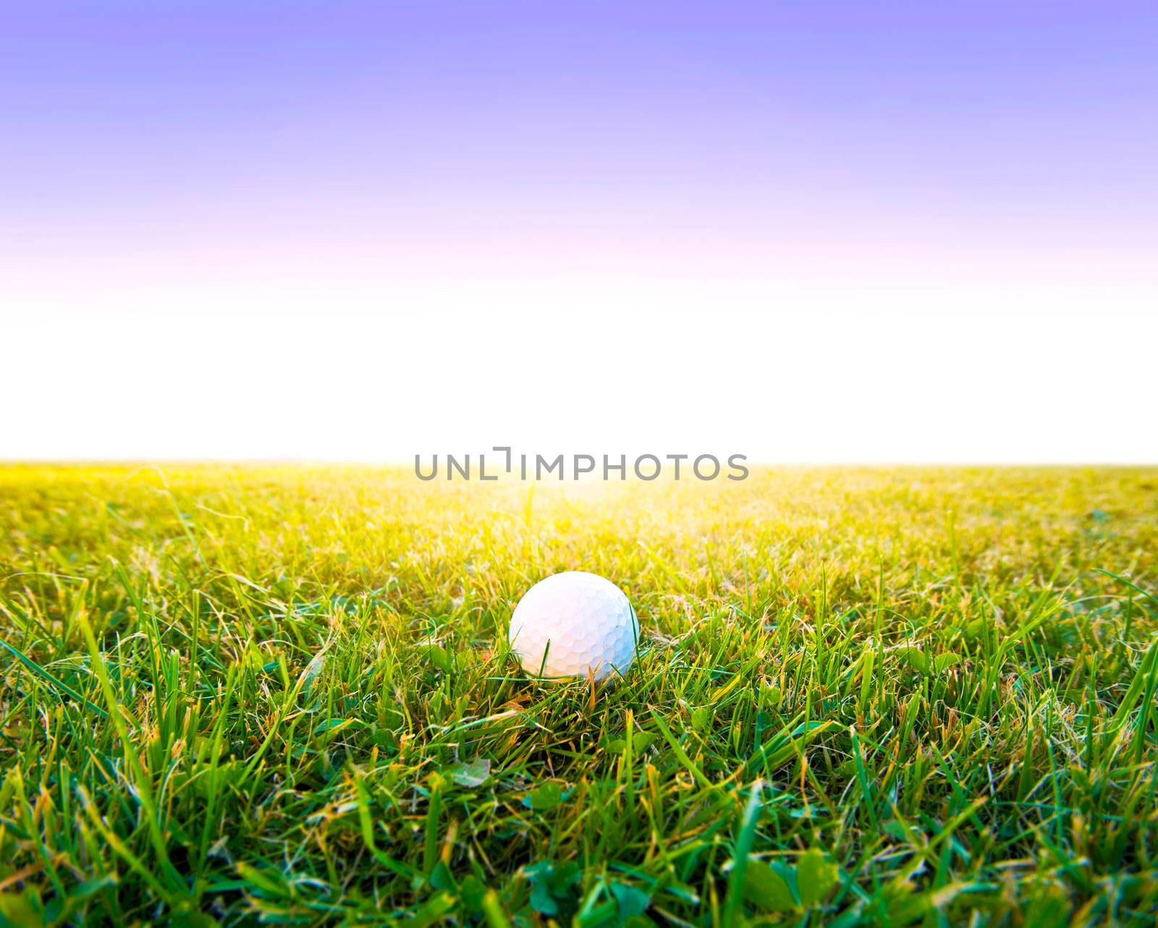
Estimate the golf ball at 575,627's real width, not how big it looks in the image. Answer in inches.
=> 1.7 in
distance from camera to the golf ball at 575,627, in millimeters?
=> 247 mm
